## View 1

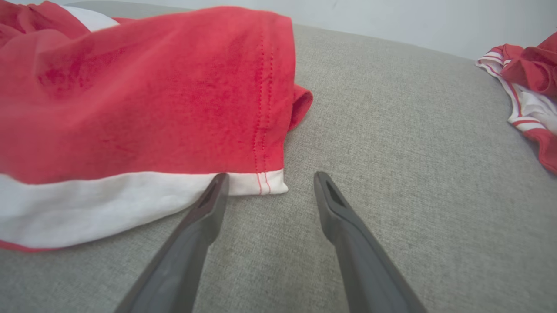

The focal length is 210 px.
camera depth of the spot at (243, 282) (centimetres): 10
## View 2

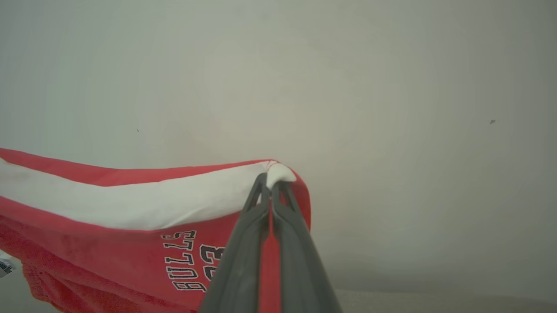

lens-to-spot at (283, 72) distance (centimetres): 31
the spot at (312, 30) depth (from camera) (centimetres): 29
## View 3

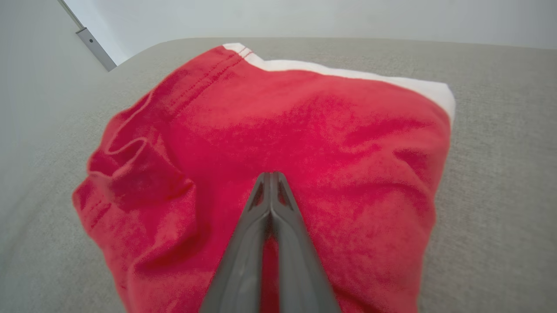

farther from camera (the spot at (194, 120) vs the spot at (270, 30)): spot at (270, 30)
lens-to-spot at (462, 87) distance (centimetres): 17
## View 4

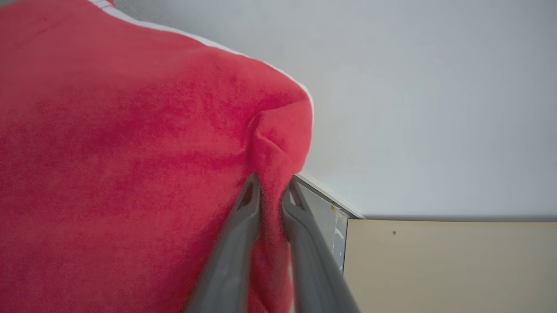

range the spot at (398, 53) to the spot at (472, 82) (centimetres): 13
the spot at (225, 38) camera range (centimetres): 35
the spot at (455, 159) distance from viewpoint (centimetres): 45
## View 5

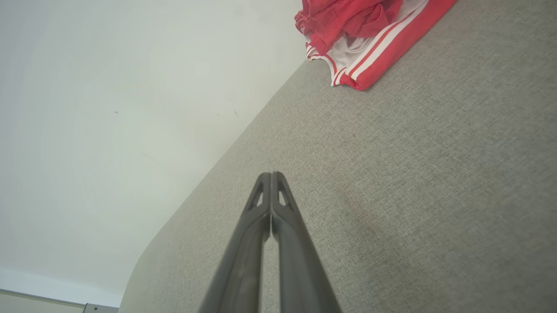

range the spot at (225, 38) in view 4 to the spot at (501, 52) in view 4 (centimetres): 40
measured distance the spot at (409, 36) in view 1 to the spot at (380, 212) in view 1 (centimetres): 48
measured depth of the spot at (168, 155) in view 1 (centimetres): 11
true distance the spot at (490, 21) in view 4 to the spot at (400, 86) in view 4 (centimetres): 13
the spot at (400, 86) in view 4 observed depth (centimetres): 36
